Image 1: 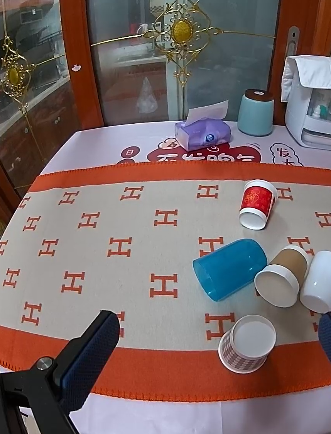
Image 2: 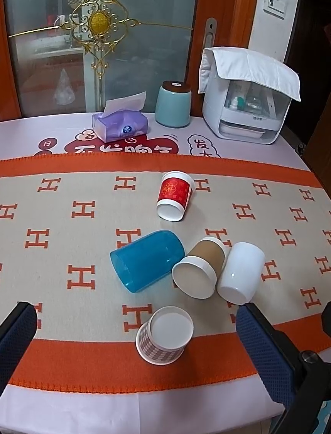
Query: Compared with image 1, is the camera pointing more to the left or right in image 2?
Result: Right.
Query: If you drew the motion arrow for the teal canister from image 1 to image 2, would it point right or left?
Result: Left.
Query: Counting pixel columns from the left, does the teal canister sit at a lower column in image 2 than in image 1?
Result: Yes.
